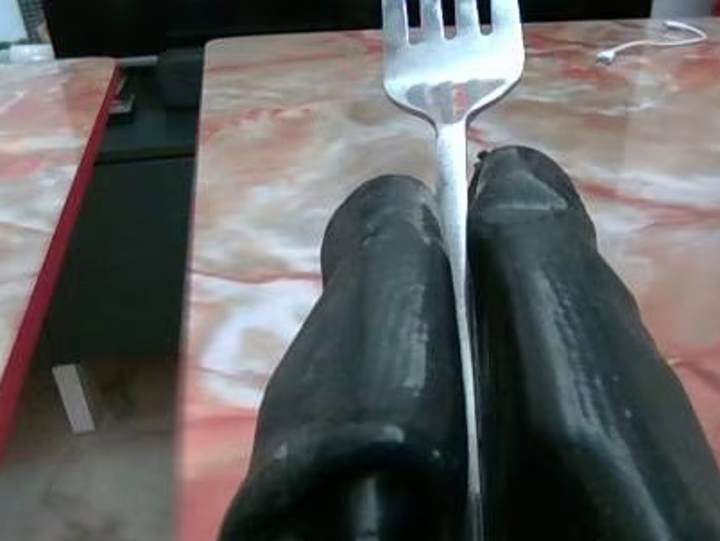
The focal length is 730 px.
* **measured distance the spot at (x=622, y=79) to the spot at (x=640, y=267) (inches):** 14.5
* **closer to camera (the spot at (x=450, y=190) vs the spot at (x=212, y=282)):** spot at (x=450, y=190)
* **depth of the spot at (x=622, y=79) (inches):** 25.6
